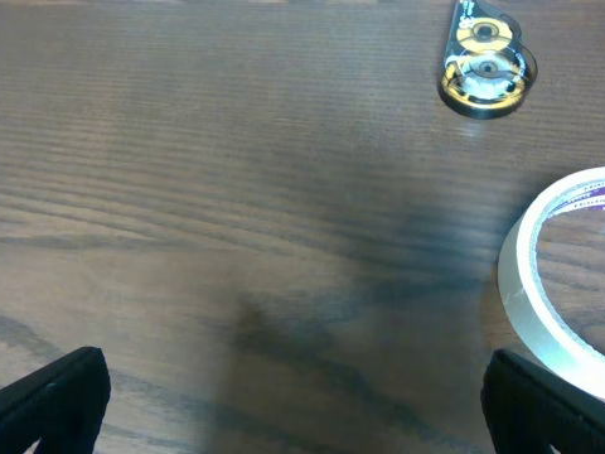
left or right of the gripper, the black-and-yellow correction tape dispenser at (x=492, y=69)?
My answer: right.

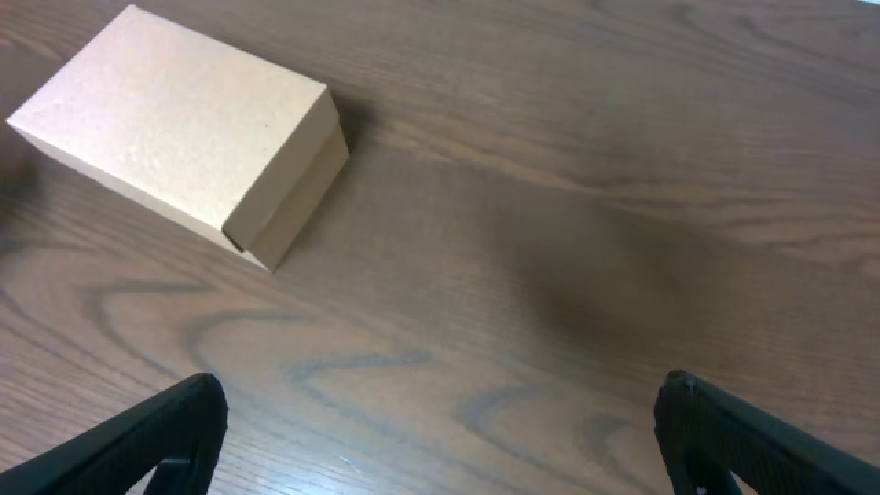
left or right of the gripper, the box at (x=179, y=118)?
My answer: left.

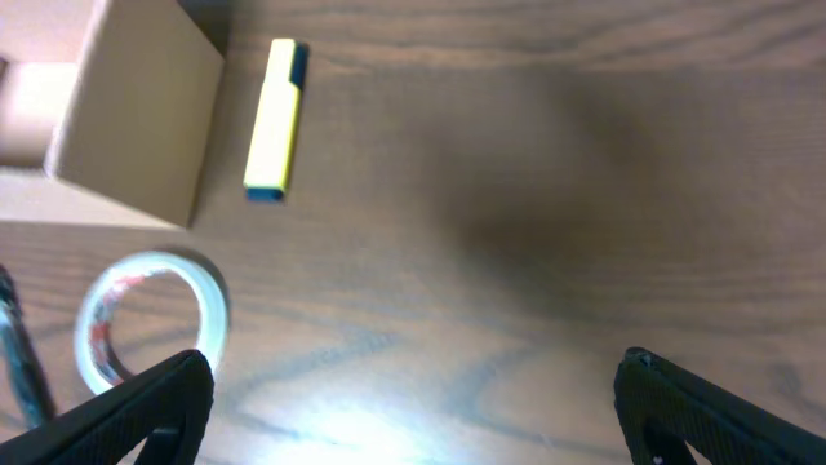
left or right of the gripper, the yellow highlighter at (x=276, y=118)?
My answer: left.

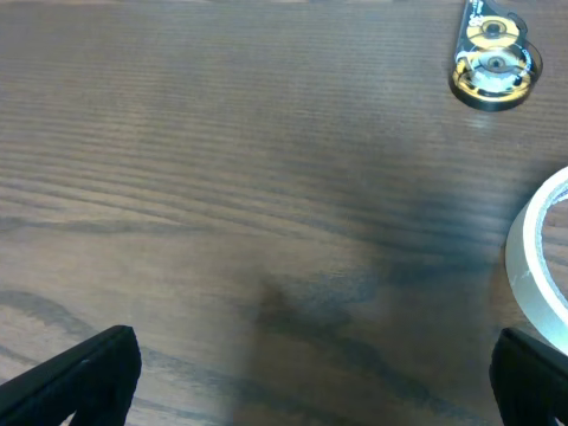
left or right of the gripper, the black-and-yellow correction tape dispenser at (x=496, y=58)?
My answer: right.

